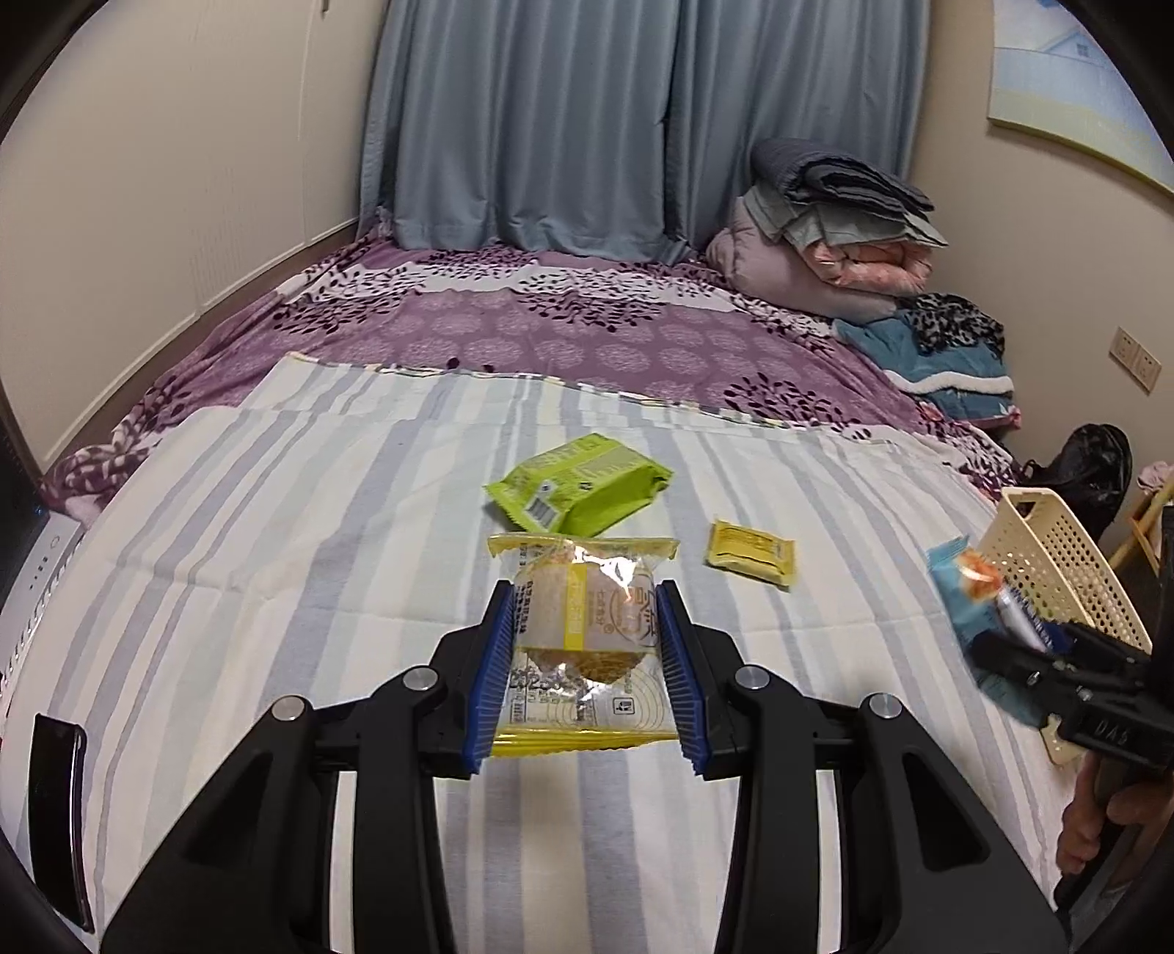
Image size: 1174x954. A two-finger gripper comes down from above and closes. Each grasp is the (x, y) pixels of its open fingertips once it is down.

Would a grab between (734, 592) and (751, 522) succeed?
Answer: Yes

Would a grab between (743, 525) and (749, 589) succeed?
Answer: Yes

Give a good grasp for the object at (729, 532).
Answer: [[744, 594], [749, 521]]

